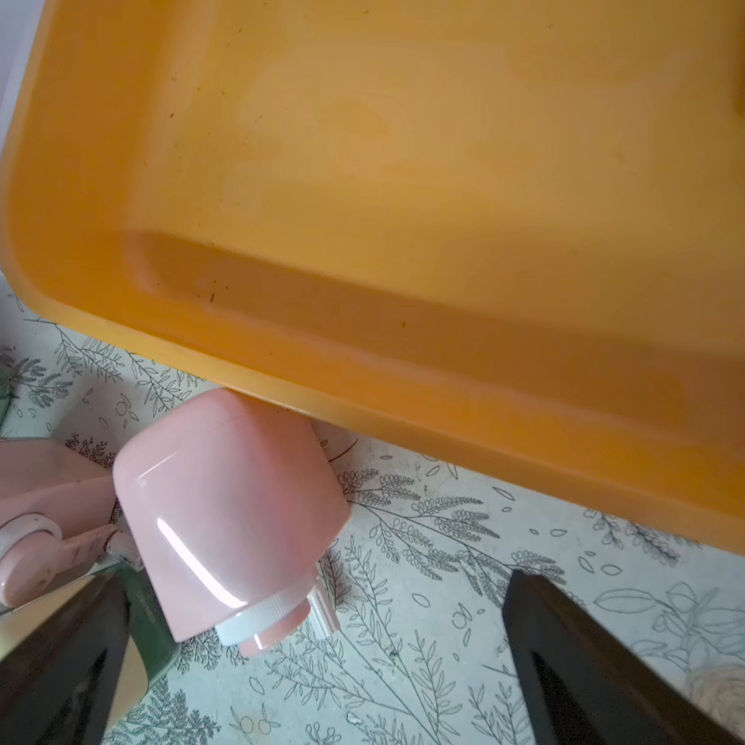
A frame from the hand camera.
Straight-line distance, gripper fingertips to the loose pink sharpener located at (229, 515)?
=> 1.9 inches
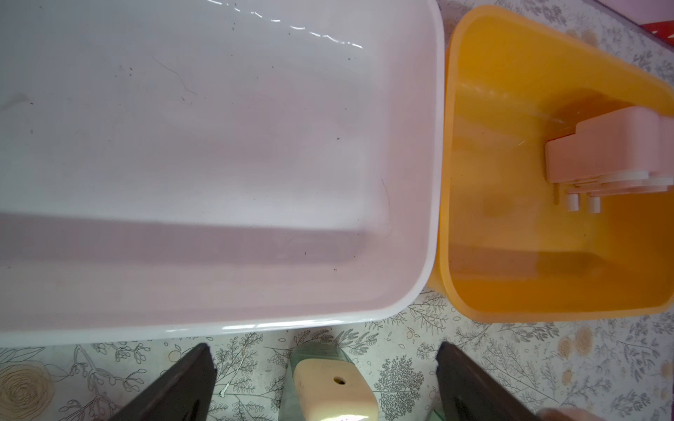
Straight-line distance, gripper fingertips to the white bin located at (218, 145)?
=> 7.0 inches
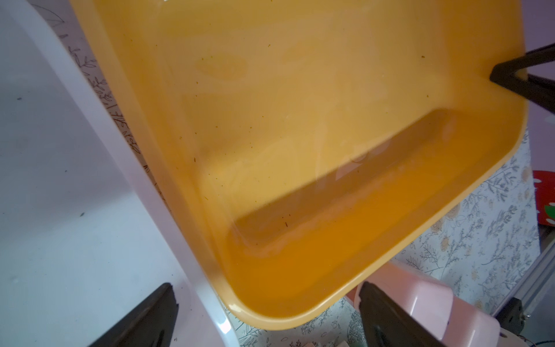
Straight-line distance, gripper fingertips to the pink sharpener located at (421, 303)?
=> 5.8 inches
